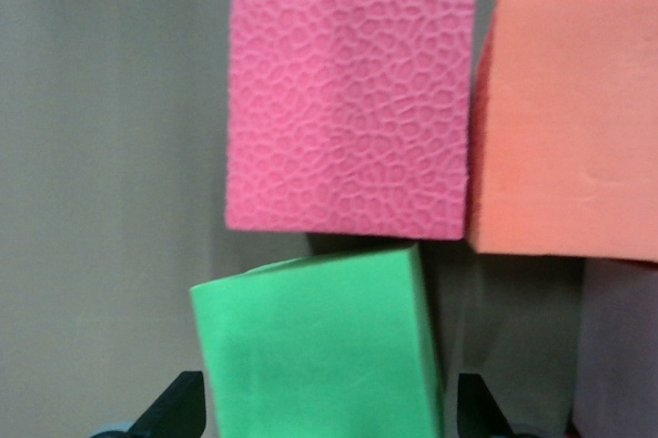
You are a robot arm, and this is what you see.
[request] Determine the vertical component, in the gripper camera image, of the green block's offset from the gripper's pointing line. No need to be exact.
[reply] 4 centimeters up
